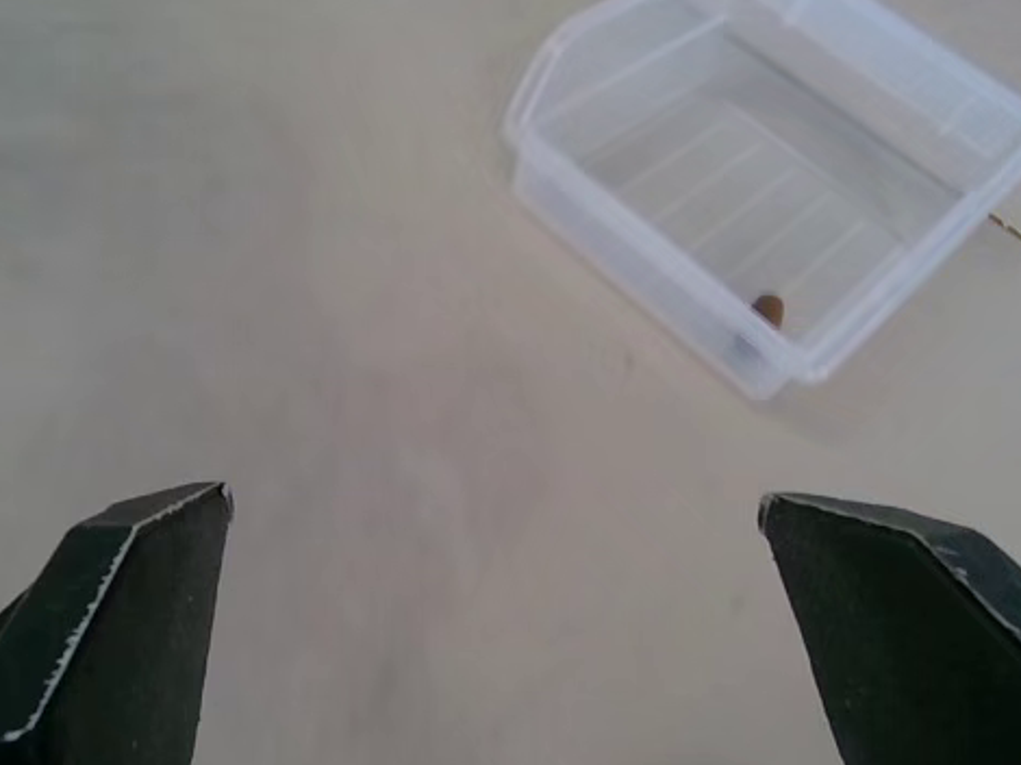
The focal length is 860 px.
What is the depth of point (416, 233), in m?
0.231
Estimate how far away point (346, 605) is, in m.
0.172
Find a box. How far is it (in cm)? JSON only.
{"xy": [776, 146], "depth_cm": 27.8}
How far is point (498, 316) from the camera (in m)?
0.221
